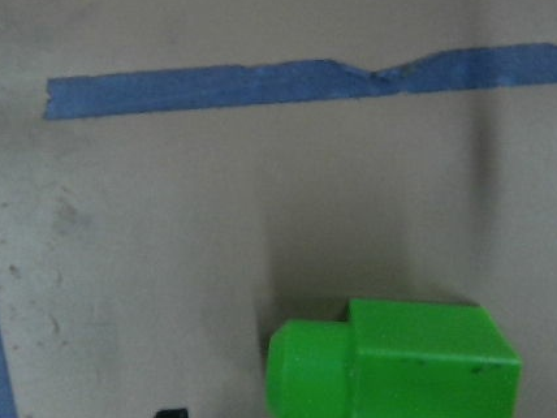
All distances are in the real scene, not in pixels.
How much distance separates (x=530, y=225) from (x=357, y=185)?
48 millimetres

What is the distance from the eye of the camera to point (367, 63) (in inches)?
5.93

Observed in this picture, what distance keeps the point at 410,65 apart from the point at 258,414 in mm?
107

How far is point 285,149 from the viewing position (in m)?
0.157

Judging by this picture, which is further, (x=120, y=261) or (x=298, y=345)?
(x=120, y=261)

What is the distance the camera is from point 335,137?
155 millimetres

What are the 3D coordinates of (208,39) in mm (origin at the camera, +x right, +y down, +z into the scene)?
(-17, -42, 151)

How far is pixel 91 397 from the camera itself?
0.583ft

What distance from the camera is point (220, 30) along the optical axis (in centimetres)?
15.1

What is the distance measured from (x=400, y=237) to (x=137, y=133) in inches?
2.91

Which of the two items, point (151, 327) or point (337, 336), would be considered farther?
point (151, 327)

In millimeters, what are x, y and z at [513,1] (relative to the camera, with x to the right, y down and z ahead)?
(58, -51, 145)

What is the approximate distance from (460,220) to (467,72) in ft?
0.128

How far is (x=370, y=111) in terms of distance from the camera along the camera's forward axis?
15.3cm

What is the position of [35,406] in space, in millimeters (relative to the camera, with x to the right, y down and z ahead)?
(-69, 56, 179)

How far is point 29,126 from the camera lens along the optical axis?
159mm

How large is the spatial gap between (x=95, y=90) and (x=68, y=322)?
0.211ft

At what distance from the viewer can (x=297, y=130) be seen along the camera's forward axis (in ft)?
0.511

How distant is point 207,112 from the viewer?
0.156 meters

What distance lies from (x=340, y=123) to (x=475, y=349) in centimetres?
6.4
